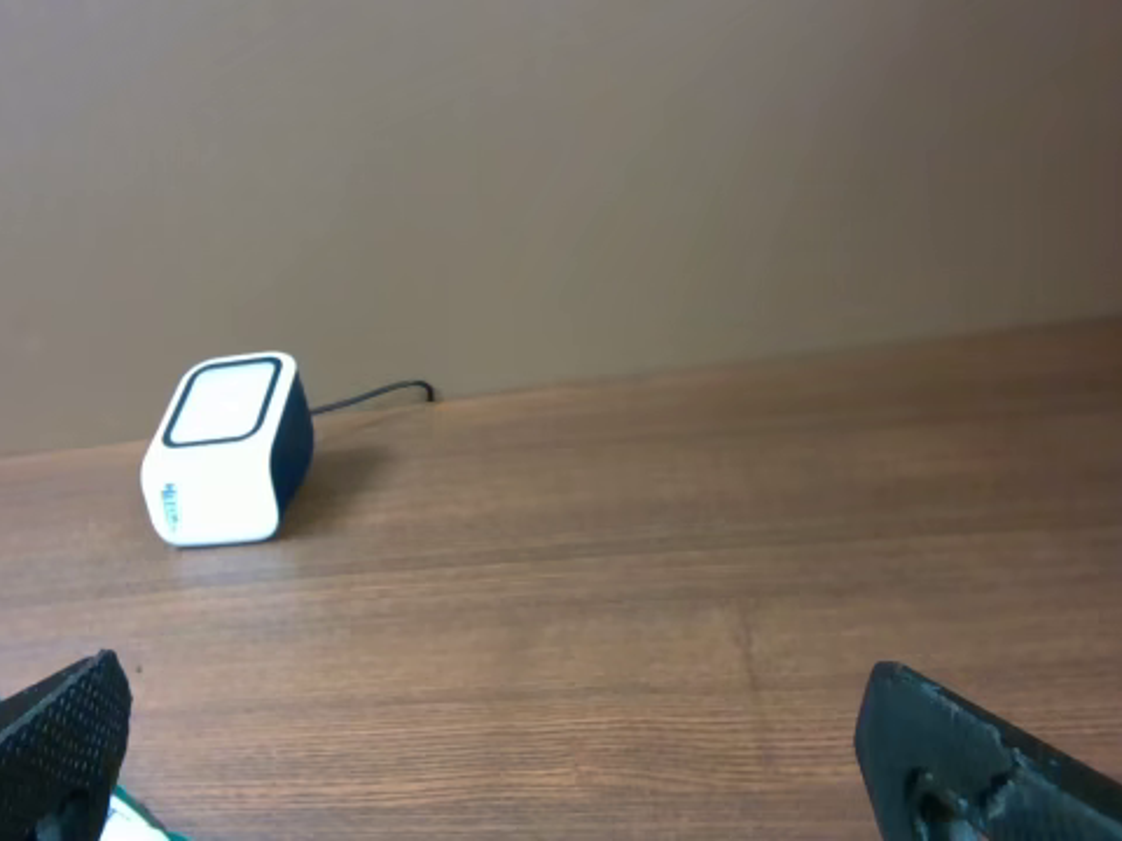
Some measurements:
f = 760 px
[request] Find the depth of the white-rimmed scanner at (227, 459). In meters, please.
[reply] ~0.475 meters
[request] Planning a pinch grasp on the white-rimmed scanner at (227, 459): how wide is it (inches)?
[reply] ~4.2 inches
